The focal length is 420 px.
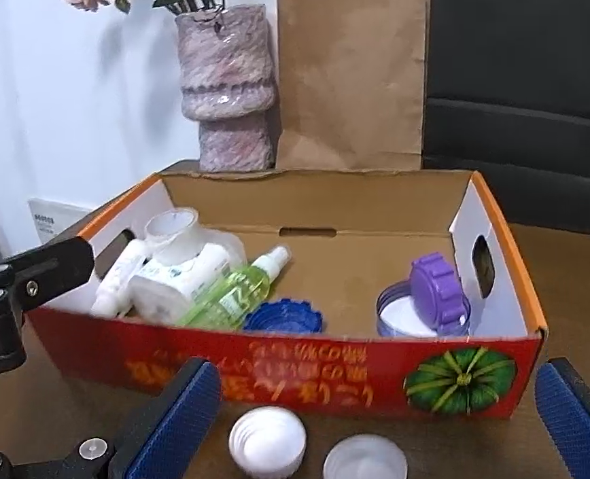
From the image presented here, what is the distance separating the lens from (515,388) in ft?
0.613

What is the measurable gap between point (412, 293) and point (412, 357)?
109 mm

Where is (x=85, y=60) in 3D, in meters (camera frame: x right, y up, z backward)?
(-0.461, 0.368, -0.748)

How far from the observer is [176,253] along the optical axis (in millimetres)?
307

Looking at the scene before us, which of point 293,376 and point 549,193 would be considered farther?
point 549,193

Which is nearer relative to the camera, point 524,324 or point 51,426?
point 524,324

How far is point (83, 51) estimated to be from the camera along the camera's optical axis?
74.0 cm

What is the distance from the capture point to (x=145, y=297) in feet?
1.009

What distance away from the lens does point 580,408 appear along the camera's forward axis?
0.233 feet

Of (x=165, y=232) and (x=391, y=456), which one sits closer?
(x=391, y=456)

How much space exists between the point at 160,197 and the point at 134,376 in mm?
221

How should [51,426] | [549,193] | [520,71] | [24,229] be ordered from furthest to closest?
[24,229] → [549,193] → [520,71] → [51,426]

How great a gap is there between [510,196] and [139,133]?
0.666m

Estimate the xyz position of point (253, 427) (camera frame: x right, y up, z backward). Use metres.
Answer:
(-0.026, -0.100, -0.210)

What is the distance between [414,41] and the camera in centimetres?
42.0

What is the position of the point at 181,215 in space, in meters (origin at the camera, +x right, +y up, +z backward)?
(-0.092, 0.019, -0.330)

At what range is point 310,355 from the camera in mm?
198

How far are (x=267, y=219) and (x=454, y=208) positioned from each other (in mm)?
187

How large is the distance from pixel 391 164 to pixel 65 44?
77.4 centimetres

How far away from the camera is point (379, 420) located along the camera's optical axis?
0.721 feet

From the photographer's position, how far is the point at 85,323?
0.226m

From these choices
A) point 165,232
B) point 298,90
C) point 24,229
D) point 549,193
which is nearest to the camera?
point 165,232

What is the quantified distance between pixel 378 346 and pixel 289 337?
0.137ft
